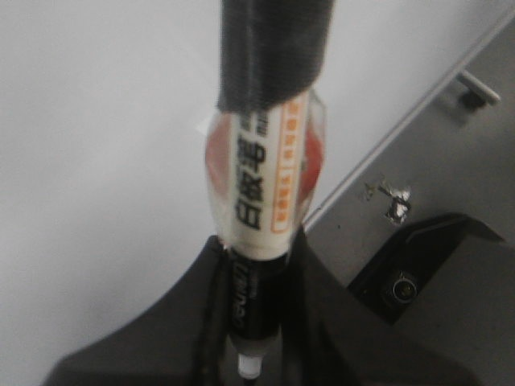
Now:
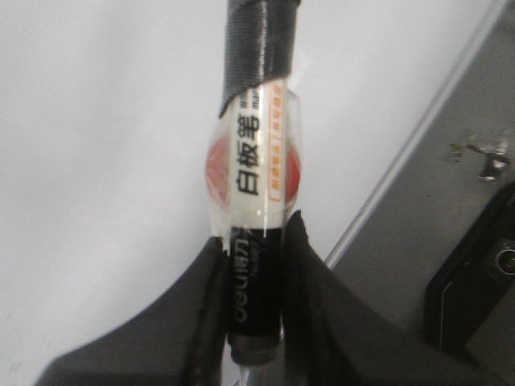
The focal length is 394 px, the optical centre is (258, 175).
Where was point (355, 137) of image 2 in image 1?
[337, 128]
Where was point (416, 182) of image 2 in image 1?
[330, 212]
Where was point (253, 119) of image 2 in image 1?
moved
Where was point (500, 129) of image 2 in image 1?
[405, 178]
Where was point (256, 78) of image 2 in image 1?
moved
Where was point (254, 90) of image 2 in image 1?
moved
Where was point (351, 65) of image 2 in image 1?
[352, 56]
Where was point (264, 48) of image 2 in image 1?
moved
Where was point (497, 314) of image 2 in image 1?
hidden
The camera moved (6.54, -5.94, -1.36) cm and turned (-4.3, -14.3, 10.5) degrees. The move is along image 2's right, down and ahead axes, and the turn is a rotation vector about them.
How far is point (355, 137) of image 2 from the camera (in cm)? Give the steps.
Same point in image 1: (337, 128)
Lens distortion: small
With the camera's turn undone = (337, 128) rotated by (4.3, 14.3, -10.5) degrees = (434, 68)
Disparity in x = 434 - 355 = 79 px
Pixels from centre = 434 - 258 = 176 px
Depth = (focal length * move right - pixels from centre * move ahead) / disparity = (394 * 6.54 - 176 * (-1.36)) / 79 = (2576.76 - (-239.36)) / 79 = 2816.12 / 79 = 35.6 cm
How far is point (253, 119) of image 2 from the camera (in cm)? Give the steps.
Same point in image 1: it moved, so can't triangulate
Depth ≈ 10.8 cm
